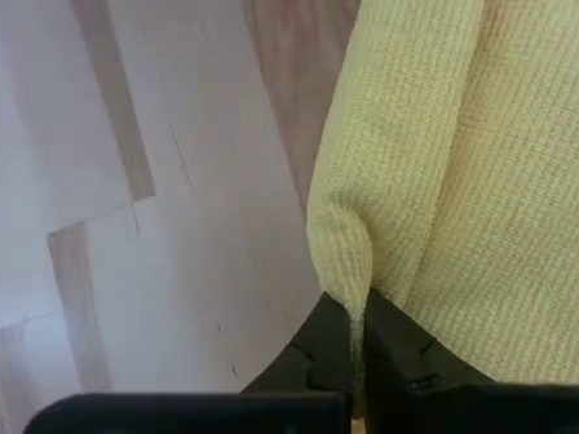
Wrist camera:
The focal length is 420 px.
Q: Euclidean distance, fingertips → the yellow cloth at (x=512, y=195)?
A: 2.0 in
